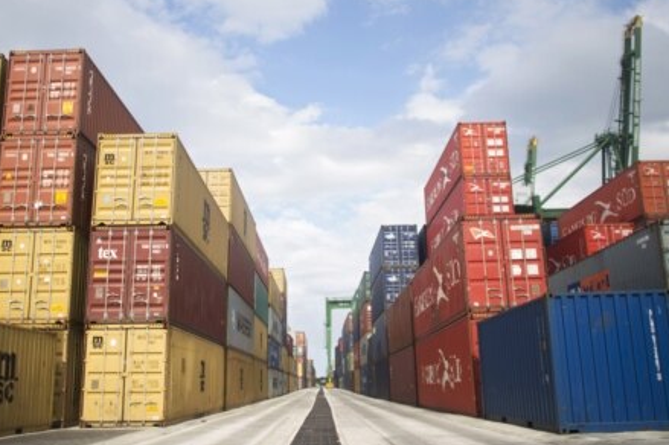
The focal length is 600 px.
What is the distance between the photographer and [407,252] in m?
61.0

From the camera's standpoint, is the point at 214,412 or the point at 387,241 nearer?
the point at 214,412

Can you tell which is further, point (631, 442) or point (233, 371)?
point (233, 371)

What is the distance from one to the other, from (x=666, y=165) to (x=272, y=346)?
137 feet

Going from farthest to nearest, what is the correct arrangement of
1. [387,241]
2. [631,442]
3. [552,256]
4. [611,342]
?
[387,241] → [552,256] → [611,342] → [631,442]

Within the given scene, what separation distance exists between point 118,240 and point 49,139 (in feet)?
14.2

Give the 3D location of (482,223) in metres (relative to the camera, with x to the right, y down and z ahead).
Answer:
(5.67, 0.03, 23.29)

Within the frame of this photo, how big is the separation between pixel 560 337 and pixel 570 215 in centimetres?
2522

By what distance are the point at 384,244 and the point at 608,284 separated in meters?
39.0

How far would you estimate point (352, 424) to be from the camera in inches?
864

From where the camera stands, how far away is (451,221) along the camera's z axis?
2665 centimetres

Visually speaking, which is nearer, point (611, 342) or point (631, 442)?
point (631, 442)

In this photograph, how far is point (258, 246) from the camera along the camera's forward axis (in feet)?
167

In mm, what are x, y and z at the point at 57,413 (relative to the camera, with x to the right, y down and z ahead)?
(-9317, 6423, 20071)

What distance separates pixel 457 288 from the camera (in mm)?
24405

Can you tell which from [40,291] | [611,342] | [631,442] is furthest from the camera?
[40,291]

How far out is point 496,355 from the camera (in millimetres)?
20295

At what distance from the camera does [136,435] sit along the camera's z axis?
17304mm

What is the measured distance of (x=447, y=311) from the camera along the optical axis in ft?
87.1

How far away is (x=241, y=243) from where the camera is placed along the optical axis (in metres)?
39.9

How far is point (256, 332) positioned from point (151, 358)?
1061 inches

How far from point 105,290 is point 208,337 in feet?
25.3

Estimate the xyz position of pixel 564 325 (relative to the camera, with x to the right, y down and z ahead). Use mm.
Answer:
(5999, 2687, 15835)
